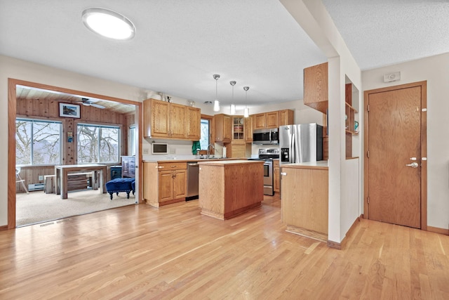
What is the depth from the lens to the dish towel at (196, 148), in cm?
576.2
